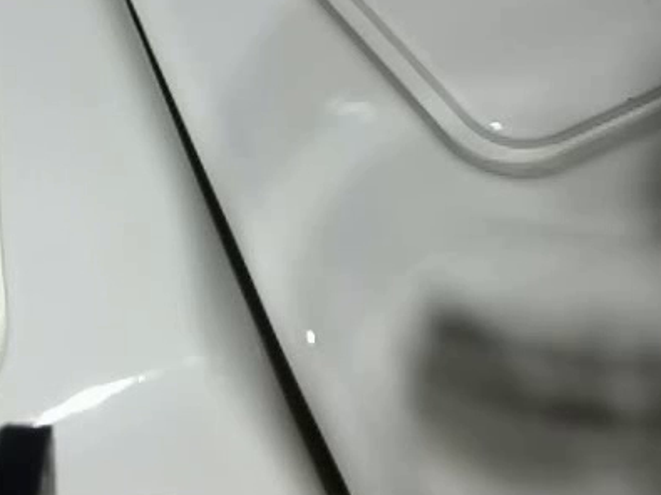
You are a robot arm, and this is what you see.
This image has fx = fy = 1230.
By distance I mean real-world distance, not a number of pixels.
distance from the point at [235, 198] to the point at [323, 32] = 6.3 cm
Euclidean the point at [462, 413]–the point at [308, 122] = 11.0 cm
Distance (the point at [355, 447], the point at [128, 395]) = 7.9 cm
the point at [355, 447] distance from lens = 41.6 cm
viewer distance to the point at [318, 372] = 41.5 cm
depth to the point at [308, 122] = 41.7 cm
the point at [323, 32] depth (from camera) = 41.9 cm
distance camera to the point at [235, 198] = 41.4 cm
